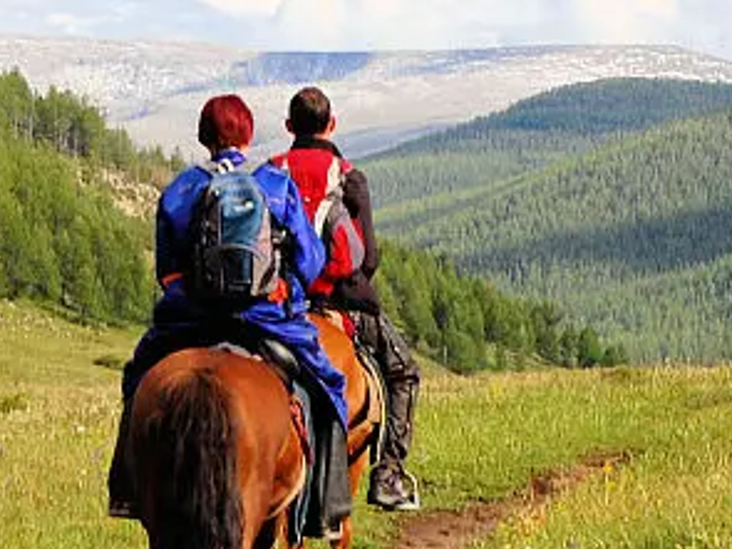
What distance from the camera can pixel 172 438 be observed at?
21.5ft

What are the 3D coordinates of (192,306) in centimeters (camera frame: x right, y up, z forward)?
(-97, -18, 788)

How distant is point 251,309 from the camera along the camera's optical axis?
7.79 m

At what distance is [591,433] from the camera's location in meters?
18.7

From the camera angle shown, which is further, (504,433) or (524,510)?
(504,433)

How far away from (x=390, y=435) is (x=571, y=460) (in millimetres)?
7164

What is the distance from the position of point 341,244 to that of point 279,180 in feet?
5.40

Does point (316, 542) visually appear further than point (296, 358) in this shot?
Yes

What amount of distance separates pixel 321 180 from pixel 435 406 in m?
12.4

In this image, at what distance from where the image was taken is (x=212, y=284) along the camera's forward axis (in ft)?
24.7

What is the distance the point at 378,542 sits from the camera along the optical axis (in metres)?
13.2

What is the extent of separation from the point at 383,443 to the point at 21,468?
238 inches

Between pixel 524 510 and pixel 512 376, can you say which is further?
pixel 512 376

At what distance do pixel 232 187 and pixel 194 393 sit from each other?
1394mm

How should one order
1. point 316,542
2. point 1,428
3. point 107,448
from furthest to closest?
1. point 1,428
2. point 107,448
3. point 316,542

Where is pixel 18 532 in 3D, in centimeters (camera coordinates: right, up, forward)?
(-290, -216, 1171)

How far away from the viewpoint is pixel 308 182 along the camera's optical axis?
31.3 feet

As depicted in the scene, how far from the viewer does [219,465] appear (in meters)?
6.49

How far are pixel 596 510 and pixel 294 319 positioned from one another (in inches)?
164

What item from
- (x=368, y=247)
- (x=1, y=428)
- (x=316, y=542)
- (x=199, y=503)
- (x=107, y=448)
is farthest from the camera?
(x=1, y=428)

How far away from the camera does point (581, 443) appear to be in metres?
18.2

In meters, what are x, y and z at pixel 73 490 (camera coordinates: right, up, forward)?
(-2.94, -2.16, 14.09)

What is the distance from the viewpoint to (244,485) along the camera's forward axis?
6849mm
